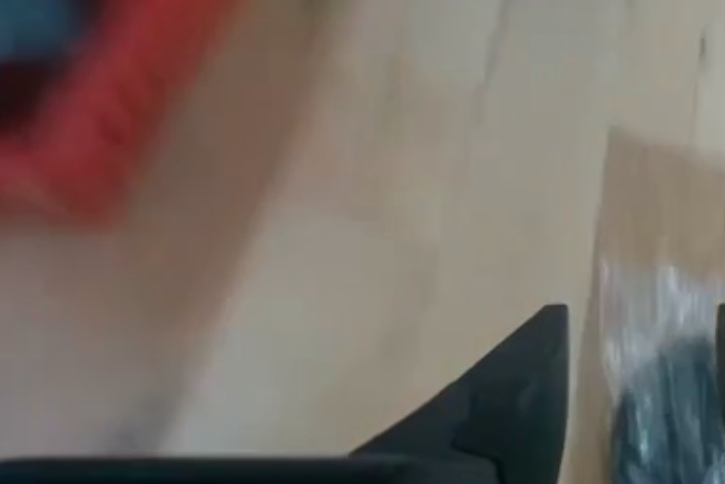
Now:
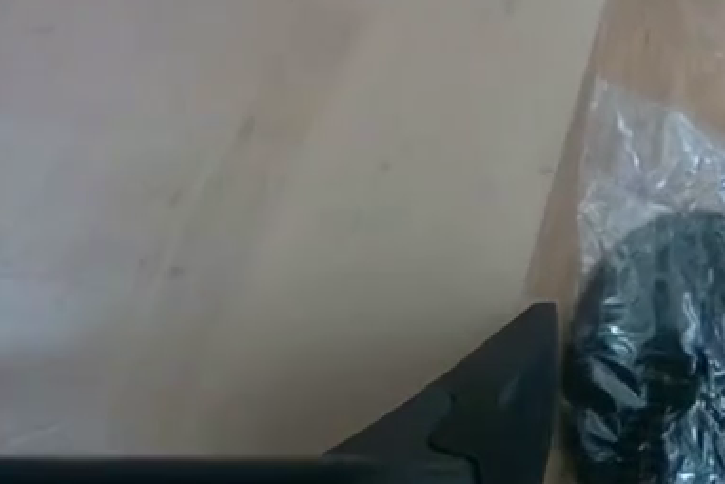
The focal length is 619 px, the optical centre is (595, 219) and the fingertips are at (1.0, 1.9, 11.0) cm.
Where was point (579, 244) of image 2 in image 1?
[607, 386]
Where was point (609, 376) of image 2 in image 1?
[641, 477]
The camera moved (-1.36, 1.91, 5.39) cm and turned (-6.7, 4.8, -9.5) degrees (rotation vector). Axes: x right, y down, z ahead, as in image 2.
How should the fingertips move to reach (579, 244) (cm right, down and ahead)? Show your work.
Match in image 1: (607, 386)
Lens distortion: small
Corrected for the turn = (607, 386) rotated by (6.7, -4.8, 9.5) degrees = (534, 307)
Parallax in y = 307 - 244 = 63 px
Pixels from centre = 307 - 219 = 88 px
Depth = (focal length · move down - pixels from centre · move ahead) / parallax = (619 · 1.91 - 88 · 5.39) / 63 = (1182.29 - 474.32) / 63 = 707.97 / 63 = 11.2 cm
Right of the camera = (x - centre x) · depth / focal length = (579 - 595) · 11.2 / 619 = -0.3 cm
Down from the camera = (y - centre y) · depth / focal length = (244 - 219) · 11.2 / 619 = 0.5 cm
Offset = (right, down, depth) - fingertips = (-0.3, 0.5, 11.2) - (1.0, 1.9, 11.0) = (-1.3, -1.4, 0.2) cm
Between the fingers? maybe
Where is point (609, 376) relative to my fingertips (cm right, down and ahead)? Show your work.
Match in image 1: (641, 477)
Lens distortion: small
Corrected for the turn = (641, 477) rotated by (6.7, -4.8, 9.5) degrees = (553, 396)
Parallax in x = 553 - 609 = -56 px
Pixels from centre = 553 - 595 = -42 px
Depth = (focal length · move right - pixels from centre · move ahead) / parallax = (619 · (-1.36) - (-42) · 5.39) / (-56) = (-841.84 - (-226.38)) / (-56) = -615.46 / (-56) = 11.0 cm
Right of the camera = (x - centre x) · depth / focal length = (609 - 595) · 11.0 / 619 = 0.2 cm
Down from the camera = (y - centre y) · depth / focal length = (376 - 219) · 11.0 / 619 = 2.8 cm
Offset = (right, down, depth) - fingertips = (0.2, 2.8, 11.0) - (1.0, 1.9, 11.0) = (-0.8, 0.9, 0.0) cm
Between the fingers? yes
